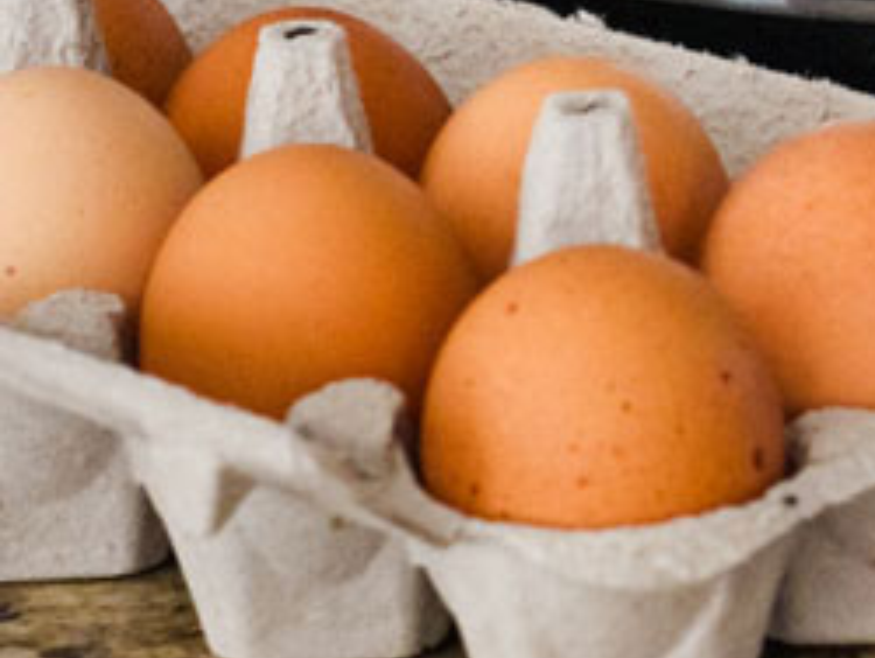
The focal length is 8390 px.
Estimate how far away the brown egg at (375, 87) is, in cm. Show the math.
Opposite edges: (165, 103), (449, 110)
Physical span ≈ 3.9 cm
Span in pixels = sqrt((449 - 165)^2 + (110 - 103)^2) = 284 px
Distance from the camera = focal length * physical span / span in pixels = 8390 * 3.9 / 284 = 115.2 cm
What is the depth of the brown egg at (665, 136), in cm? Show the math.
Opposite edges: (423, 174), (727, 174)
Physical span ≈ 4.1 cm
Span in pixels = 727 - 423 = 304 px
Distance from the camera = focal length * physical span / span in pixels = 8390 * 4.1 / 304 = 113.2 cm
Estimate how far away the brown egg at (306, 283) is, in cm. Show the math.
Opposite edges: (145, 287), (476, 287)
Physical span ≈ 4.2 cm
Span in pixels = 476 - 145 = 331 px
Distance from the camera = focal length * physical span / span in pixels = 8390 * 4.2 / 331 = 106.5 cm
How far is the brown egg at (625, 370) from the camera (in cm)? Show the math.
Opposite edges: (419, 418), (787, 418)
Physical span ≈ 4.6 cm
Span in pixels = 787 - 419 = 368 px
Distance from the camera = focal length * physical span / span in pixels = 8390 * 4.6 / 368 = 104.9 cm
